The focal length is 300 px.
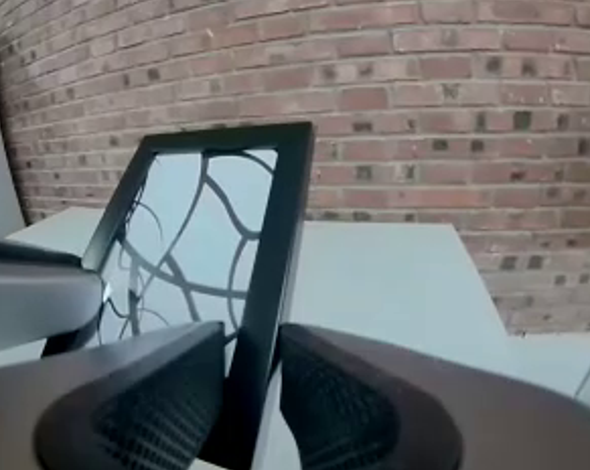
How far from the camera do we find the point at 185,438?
91 millimetres

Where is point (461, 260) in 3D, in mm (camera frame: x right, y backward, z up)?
(301, -539, -53)

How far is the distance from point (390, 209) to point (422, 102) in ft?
0.83

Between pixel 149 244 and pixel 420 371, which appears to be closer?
pixel 420 371

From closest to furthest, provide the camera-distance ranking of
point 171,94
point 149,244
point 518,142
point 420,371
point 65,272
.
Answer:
point 420,371 < point 65,272 < point 149,244 < point 518,142 < point 171,94

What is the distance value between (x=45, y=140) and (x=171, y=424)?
1.22 m

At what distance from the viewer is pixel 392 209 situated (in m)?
0.71

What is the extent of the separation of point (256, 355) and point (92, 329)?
80mm

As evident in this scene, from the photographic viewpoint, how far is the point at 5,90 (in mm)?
800

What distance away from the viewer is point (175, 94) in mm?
686

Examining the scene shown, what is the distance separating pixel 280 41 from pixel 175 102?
0.32m

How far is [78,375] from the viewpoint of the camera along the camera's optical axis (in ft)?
0.21

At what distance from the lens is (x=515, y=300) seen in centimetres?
75.3

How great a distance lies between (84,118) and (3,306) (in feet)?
3.21

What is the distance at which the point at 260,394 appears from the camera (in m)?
0.12

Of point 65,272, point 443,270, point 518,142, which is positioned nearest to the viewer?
point 65,272

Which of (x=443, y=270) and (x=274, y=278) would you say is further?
(x=443, y=270)

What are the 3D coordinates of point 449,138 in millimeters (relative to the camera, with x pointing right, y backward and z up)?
(338, -614, 196)

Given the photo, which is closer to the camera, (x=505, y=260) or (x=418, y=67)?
(x=418, y=67)

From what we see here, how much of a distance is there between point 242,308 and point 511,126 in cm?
71.1

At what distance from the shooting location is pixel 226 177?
0.466ft

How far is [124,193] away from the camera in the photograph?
0.15 m

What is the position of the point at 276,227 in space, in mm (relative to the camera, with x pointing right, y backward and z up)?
(-8, -131, 3)
